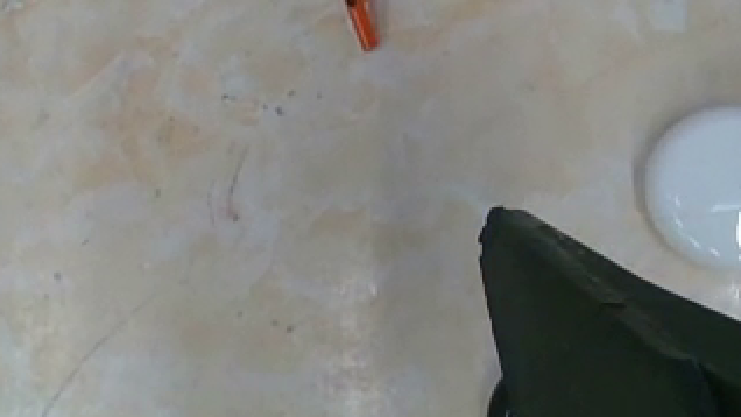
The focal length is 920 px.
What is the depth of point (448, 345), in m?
0.297
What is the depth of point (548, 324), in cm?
11.7
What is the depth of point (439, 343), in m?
0.298
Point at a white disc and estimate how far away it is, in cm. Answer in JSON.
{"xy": [737, 187], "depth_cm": 26.2}
